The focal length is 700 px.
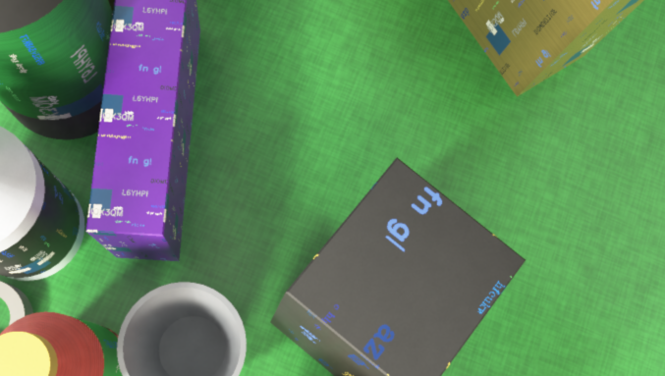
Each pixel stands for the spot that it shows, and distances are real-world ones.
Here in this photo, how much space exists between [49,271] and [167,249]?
3.36 inches

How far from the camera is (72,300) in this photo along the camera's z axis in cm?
44.5

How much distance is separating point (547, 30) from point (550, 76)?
8.2cm

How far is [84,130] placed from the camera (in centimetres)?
46.2

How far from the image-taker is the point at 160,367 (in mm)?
432

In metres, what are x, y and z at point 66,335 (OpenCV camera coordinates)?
(-0.128, 0.071, 0.333)

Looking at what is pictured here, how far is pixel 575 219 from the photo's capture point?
19.70 inches

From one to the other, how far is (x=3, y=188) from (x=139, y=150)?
74 millimetres

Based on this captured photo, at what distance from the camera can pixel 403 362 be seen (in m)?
0.276

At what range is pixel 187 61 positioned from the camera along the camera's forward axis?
43.0 cm

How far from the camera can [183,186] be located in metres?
0.454

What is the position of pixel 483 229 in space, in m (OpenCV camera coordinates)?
(0.063, 0.017, 0.294)

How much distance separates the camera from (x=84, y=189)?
1.523 feet

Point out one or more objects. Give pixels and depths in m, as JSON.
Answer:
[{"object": "box", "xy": [146, 115], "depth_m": 0.387}]
